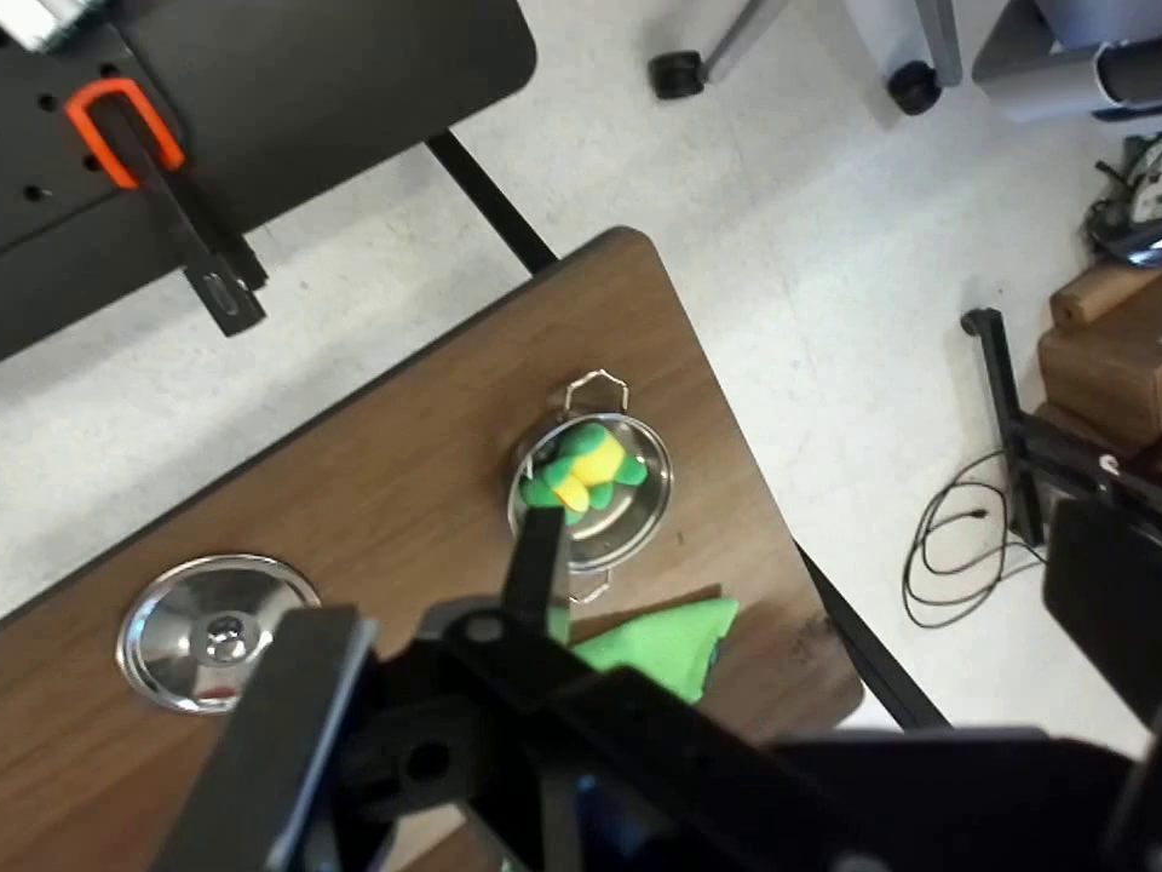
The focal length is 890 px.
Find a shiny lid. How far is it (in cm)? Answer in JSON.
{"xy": [196, 631], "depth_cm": 45.9}
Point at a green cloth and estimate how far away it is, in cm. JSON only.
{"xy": [659, 643], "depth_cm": 58.1}
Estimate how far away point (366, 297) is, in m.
1.217
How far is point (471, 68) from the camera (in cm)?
43.2
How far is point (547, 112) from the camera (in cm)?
118.6
